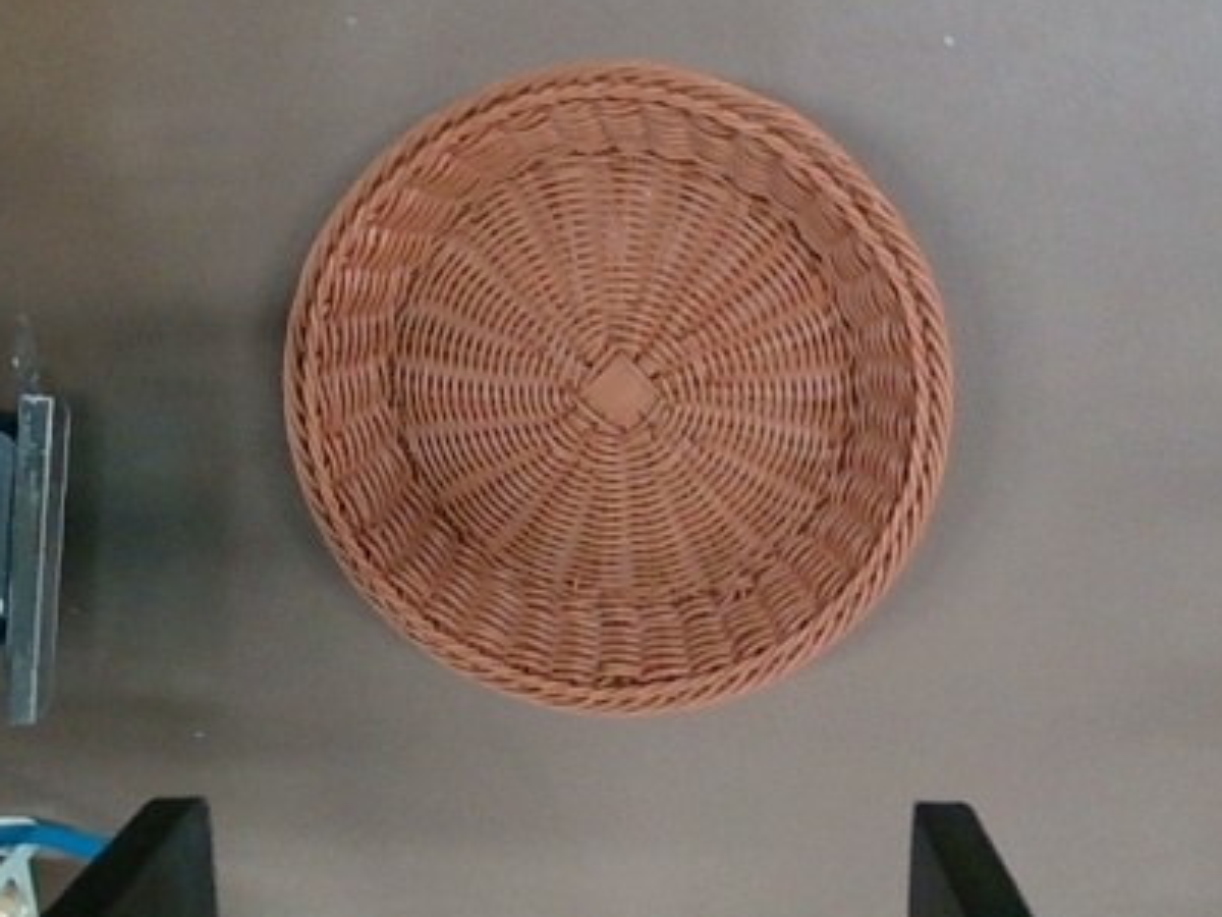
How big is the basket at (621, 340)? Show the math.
Physical size: about 29.1 cm
Edges: (385, 155), (854, 624)
Size in pixels = sqrt((854 - 385)^2 + (624 - 155)^2) = 663 px
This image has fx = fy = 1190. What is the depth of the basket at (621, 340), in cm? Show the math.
Distance = focal length * physical size / size in pixels = 1190 * 29.1 / 663 = 52.2 cm
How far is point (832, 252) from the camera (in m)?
0.520
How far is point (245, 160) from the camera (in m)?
0.552
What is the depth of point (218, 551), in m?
0.607
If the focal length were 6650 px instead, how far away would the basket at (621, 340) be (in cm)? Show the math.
Distance = focal length * physical size / size in pixels = 6650 * 29.1 / 663 = 291.9 cm
